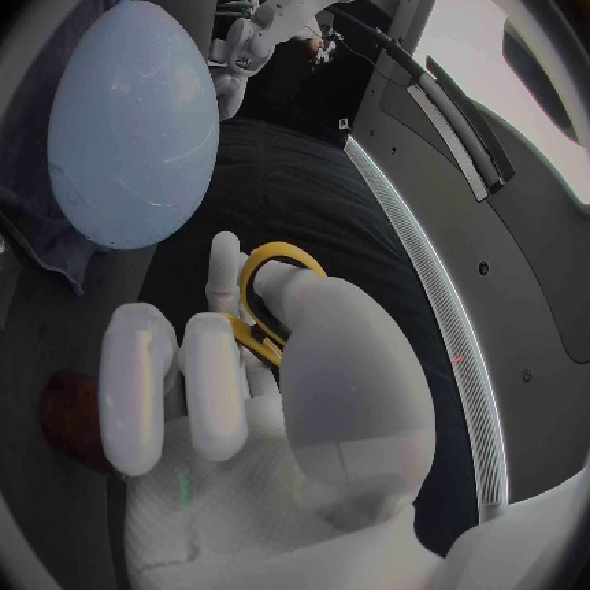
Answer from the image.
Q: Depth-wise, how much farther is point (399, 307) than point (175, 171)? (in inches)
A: Point (399, 307) is 39.5in farther back.
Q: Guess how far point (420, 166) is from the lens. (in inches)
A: Looks like 53.2in.
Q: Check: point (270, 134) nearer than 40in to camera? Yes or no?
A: no
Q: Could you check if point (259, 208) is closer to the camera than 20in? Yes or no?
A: no
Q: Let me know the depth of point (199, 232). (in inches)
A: About 31.4in from the camera.
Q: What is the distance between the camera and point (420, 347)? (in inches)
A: About 40.0in.
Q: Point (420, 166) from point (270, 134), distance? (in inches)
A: The distance is about 64.8in.
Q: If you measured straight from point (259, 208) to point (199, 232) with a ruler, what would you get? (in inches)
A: Around 14.9in, point to point.
